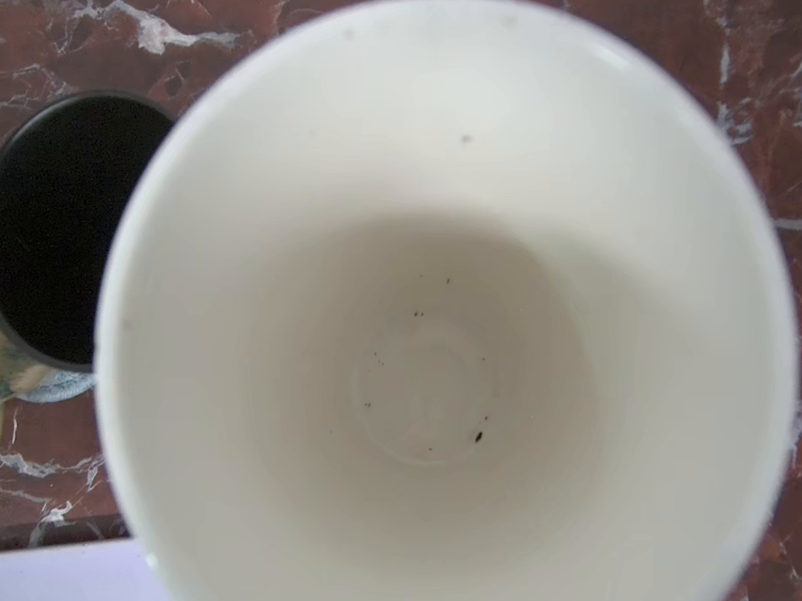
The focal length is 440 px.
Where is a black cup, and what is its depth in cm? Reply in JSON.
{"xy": [72, 161], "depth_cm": 16.2}
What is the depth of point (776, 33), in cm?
23.7
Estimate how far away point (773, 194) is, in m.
0.232
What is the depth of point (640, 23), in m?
0.244
